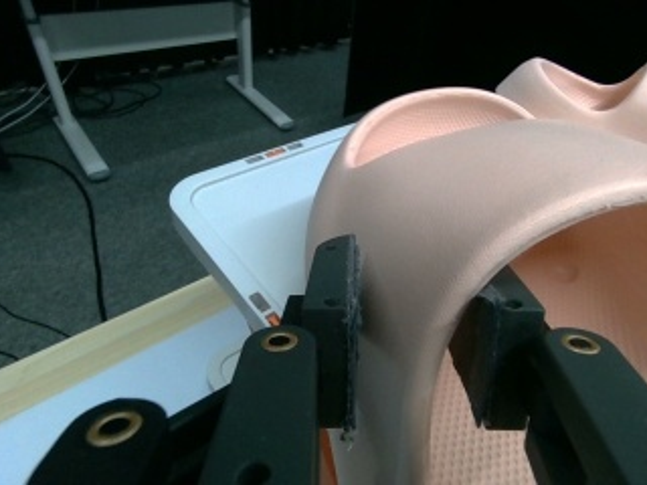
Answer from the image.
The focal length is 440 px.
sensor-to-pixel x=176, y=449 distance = 63 mm
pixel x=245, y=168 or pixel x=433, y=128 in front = Pixel x=433, y=128
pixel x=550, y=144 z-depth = 96 mm
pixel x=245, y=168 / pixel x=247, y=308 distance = 91 mm
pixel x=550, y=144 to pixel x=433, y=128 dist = 80 mm
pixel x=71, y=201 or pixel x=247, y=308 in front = Pixel x=247, y=308
